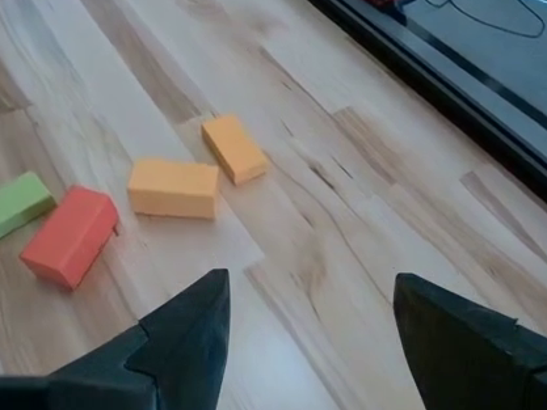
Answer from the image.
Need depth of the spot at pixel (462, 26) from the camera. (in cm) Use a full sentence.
From where the picture was taken, the spot at pixel (462, 26) is about 216.0 centimeters away.
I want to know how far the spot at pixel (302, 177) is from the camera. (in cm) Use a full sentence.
The spot at pixel (302, 177) appears at a camera distance of 35.2 centimeters.
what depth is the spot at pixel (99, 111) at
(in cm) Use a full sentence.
The distance between the lens and the spot at pixel (99, 111) is 37.6 centimeters.
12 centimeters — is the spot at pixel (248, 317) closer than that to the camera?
No.
